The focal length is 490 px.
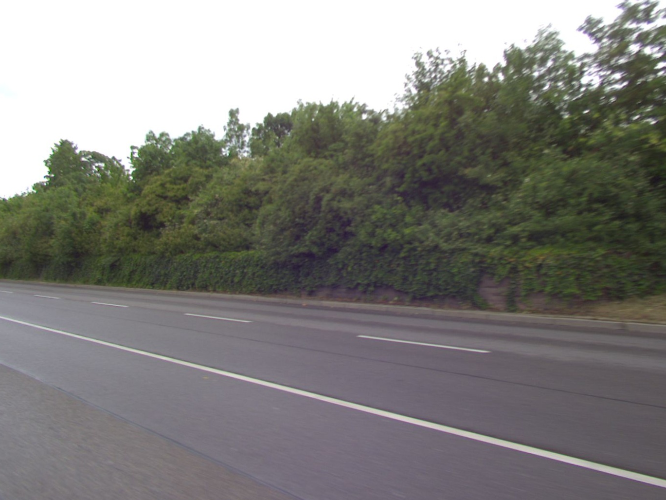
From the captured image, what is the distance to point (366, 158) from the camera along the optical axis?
53.1 feet

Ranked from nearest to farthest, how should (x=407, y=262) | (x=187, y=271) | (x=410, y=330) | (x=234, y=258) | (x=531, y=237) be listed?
1. (x=410, y=330)
2. (x=531, y=237)
3. (x=407, y=262)
4. (x=234, y=258)
5. (x=187, y=271)

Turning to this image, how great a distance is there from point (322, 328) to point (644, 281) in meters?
6.89

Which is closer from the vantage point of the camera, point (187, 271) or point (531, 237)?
point (531, 237)

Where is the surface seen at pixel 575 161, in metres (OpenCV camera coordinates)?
(6.38, -2.25, 12.71)

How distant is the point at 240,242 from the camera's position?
1825 centimetres

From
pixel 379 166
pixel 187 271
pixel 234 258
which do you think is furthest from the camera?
pixel 187 271

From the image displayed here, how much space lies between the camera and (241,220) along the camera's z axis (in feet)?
62.3

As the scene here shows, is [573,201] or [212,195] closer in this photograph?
[573,201]

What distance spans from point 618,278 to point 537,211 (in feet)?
7.05

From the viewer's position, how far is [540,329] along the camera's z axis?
9451 mm

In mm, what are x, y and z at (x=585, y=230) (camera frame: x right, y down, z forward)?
(5518, -428, 10572)

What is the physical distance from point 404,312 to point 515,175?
4.55 m

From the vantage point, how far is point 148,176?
1107 inches

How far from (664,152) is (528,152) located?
311 cm

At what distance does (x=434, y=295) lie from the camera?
40.0 feet

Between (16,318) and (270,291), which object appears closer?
(16,318)

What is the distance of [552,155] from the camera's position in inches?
505

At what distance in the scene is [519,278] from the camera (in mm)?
10978

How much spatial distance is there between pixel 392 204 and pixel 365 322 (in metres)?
4.02

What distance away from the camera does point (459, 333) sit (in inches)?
356

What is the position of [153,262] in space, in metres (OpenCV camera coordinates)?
(-8.16, 0.53, 22.11)

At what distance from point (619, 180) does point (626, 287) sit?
2521 mm
